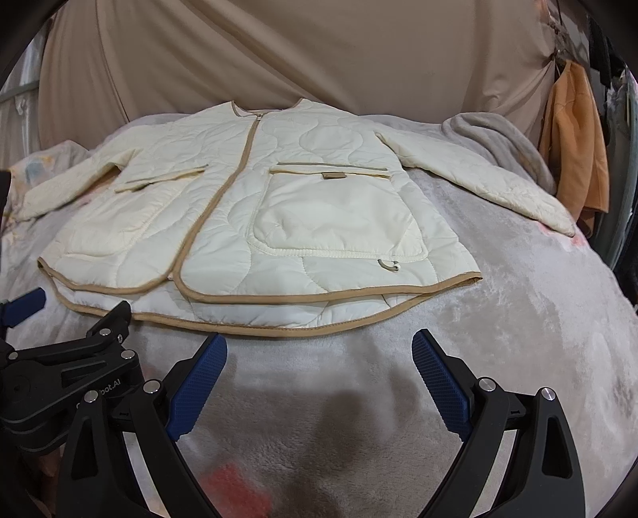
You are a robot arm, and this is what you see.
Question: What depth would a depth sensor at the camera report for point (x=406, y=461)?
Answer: 9 cm.

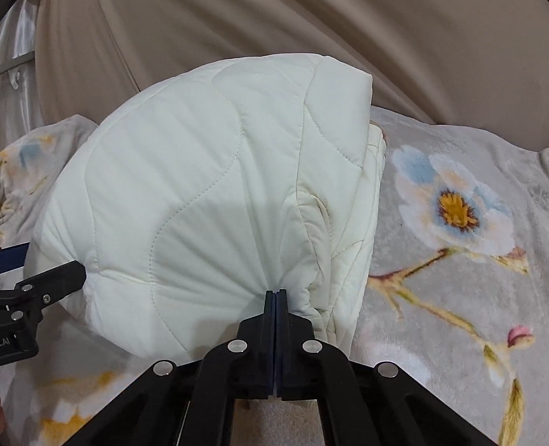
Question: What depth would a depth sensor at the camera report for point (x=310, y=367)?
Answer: 6 cm.

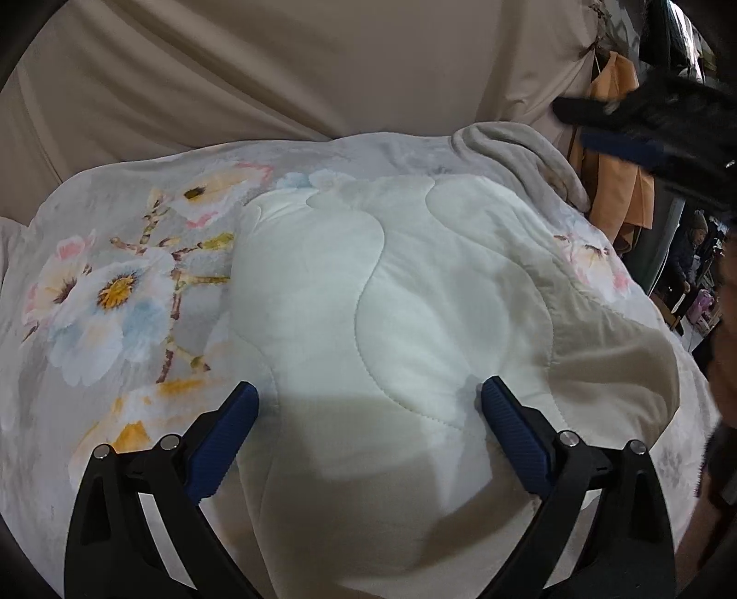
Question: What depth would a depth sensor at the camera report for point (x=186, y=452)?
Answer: 6 cm.

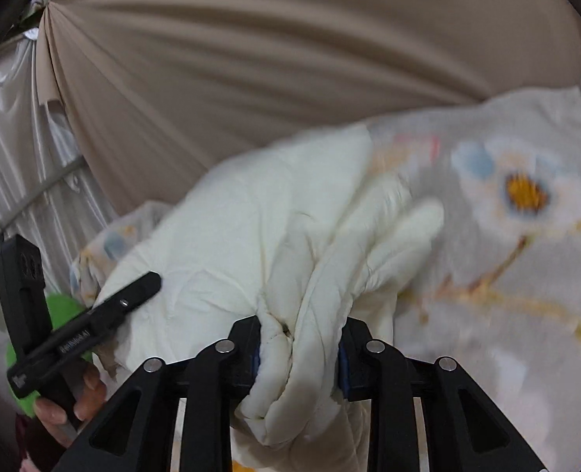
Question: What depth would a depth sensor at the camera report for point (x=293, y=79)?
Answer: 35 cm.

